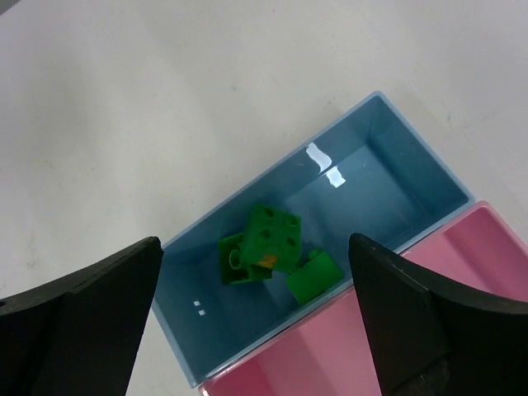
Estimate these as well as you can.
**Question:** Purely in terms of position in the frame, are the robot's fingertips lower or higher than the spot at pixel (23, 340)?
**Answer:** Higher.

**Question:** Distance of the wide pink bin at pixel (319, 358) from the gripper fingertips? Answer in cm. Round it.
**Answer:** Around 12 cm.

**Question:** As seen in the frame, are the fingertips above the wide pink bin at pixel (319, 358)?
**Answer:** Yes.

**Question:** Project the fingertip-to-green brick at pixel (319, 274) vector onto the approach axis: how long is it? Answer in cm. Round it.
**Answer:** Around 1 cm.

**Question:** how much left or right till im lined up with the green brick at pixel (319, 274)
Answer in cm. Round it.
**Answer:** 4 cm right.

